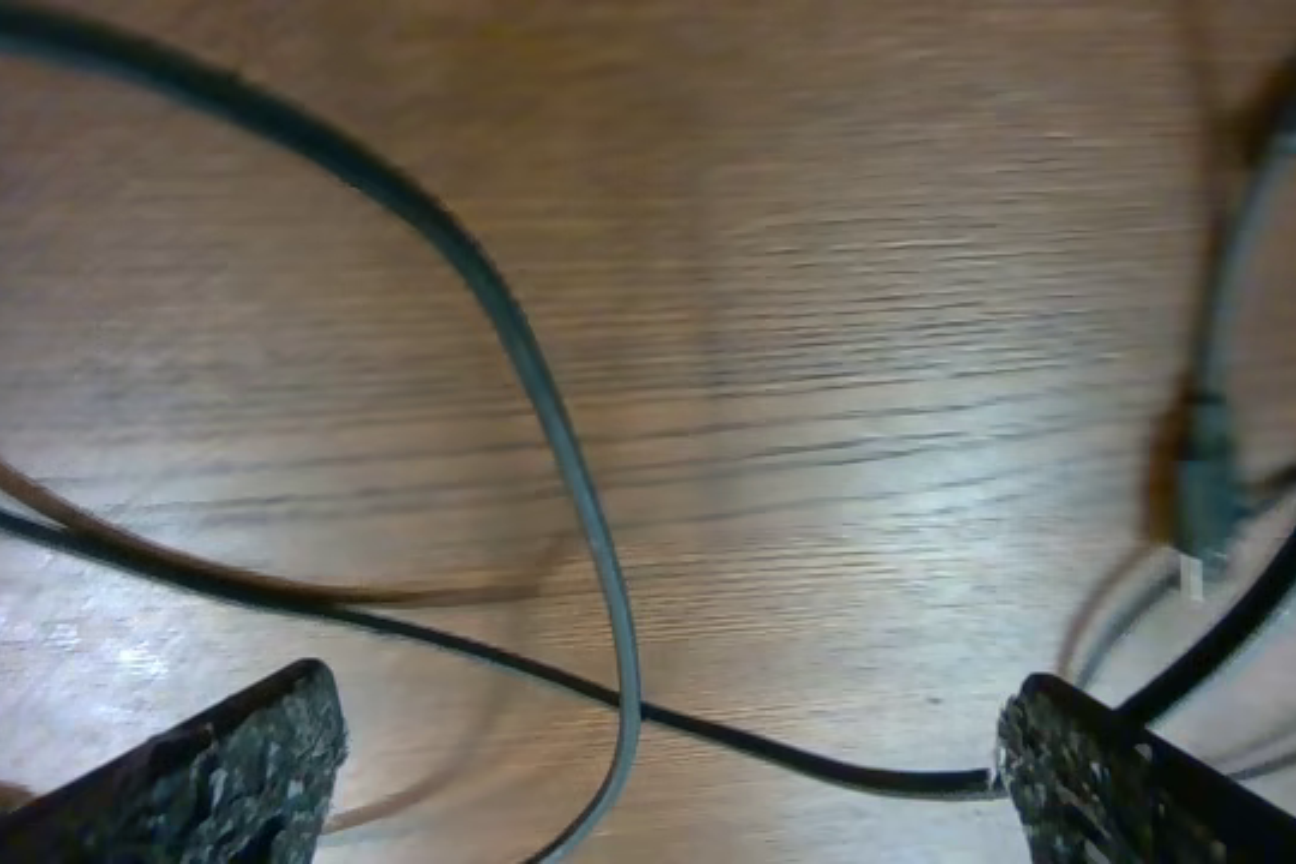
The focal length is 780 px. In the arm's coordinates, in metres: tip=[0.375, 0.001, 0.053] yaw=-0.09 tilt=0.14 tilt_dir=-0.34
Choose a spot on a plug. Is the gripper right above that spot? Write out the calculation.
Plug: pixel (1208, 507)
Where the gripper would land: (642, 452)
Error right in the image: about 0.127 m
Error up in the image: about -0.022 m
Image right, in the arm's axes = (cos(yaw), sin(yaw)) = (cos(-0.09), sin(-0.09)) = (0.996, -0.090)
Image up, in the arm's axes = (-sin(yaw), cos(yaw)) = (0.090, 0.996)
Move = error right * image right + error up * image up = 0.127 * (0.996, -0.090) + (-0.022) * (0.090, 0.996) = (0.125, -0.033) m
Goal = tip + move = (0.375, 0.001) + (0.125, -0.033) = (0.500, -0.032) m
Length of the move = sqrt(0.125^2 + (-0.033)^2) = 0.129 m
Lined up (within 0.02 m)? 0.129 >= 0.02, so no
